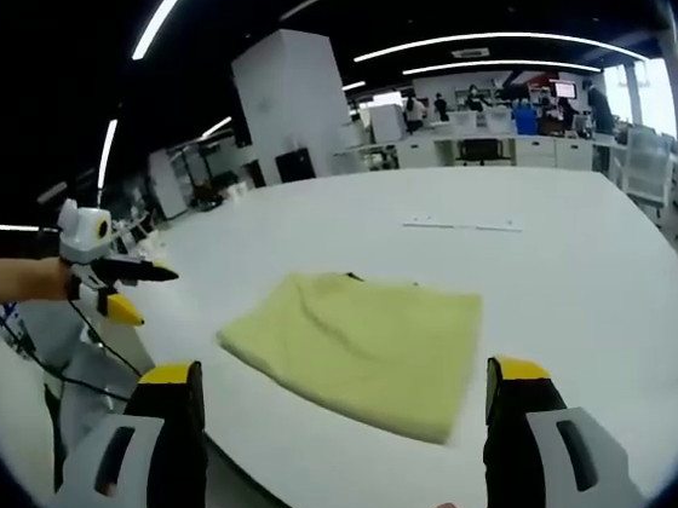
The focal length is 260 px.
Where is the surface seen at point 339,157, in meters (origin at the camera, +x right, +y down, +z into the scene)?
(0.005, -1.265, 3.214)

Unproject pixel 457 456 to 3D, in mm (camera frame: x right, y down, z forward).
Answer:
(103, 180, 155)

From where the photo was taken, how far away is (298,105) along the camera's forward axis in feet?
8.68

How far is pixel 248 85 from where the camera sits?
2.80 metres

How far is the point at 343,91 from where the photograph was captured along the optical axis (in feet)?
10.50

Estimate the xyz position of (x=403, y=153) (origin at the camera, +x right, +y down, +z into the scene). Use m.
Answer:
(0.631, -0.990, 2.322)

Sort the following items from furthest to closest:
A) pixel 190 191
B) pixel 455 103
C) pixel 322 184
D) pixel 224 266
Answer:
pixel 190 191 → pixel 455 103 → pixel 322 184 → pixel 224 266

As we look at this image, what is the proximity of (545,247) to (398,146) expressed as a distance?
2.22m

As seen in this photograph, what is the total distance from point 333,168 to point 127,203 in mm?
5837

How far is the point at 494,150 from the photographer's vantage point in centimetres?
262.2

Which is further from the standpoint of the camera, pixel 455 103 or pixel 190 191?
pixel 190 191

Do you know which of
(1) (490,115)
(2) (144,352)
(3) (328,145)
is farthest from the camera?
(3) (328,145)

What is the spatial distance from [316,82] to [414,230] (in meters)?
3.13

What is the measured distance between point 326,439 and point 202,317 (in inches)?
14.62

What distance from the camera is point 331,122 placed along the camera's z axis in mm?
3077

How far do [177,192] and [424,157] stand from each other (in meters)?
6.94

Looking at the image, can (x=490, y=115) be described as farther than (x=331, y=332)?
Yes

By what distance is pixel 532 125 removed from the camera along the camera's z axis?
1.60m

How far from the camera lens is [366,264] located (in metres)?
0.49

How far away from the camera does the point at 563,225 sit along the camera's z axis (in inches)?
15.93

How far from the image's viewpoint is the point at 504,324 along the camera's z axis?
0.884ft

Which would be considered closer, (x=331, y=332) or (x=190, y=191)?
(x=331, y=332)

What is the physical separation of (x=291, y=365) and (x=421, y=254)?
307mm
